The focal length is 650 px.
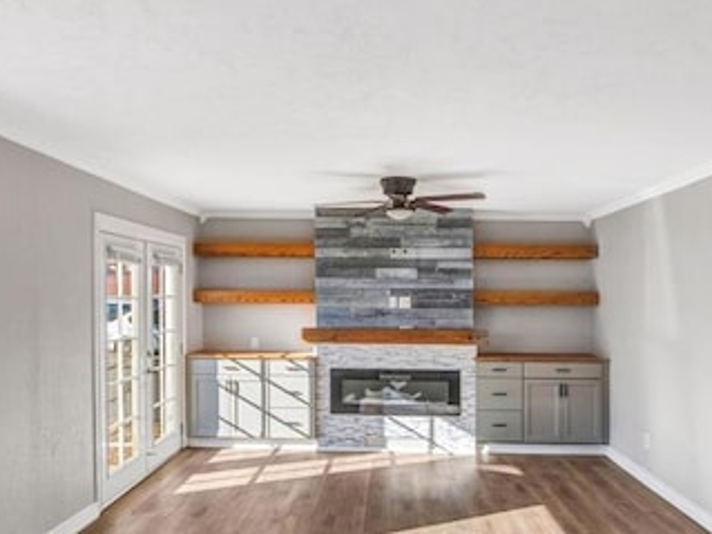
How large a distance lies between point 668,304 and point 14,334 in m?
4.42

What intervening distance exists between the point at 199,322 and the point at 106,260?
2279 mm

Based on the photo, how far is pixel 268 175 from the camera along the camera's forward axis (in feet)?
15.9

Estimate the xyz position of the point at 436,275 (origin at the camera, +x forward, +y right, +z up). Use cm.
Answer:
(659, 82, -11)

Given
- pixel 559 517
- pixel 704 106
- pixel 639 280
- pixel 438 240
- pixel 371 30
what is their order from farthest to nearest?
pixel 438 240 → pixel 639 280 → pixel 559 517 → pixel 704 106 → pixel 371 30

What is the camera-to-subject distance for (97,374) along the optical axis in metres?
4.47

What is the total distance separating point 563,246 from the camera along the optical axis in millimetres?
6622

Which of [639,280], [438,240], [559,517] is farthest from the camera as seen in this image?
[438,240]

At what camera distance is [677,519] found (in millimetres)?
4274

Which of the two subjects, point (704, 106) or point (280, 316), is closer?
point (704, 106)

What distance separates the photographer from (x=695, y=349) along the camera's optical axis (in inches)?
173

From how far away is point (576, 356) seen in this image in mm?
6376

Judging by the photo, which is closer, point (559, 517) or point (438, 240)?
point (559, 517)

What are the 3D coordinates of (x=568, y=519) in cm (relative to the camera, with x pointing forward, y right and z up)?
(430, 146, -174)

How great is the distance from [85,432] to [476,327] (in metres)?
3.99

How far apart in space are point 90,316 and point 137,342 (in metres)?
0.94

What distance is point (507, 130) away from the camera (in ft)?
11.3

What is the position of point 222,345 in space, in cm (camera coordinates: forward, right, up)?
(702, -145, -87)

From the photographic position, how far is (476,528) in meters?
4.16

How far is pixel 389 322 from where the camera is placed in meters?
6.57

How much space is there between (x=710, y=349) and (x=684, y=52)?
98.3 inches

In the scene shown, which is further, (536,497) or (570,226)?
(570,226)

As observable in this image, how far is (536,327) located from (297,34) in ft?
17.2
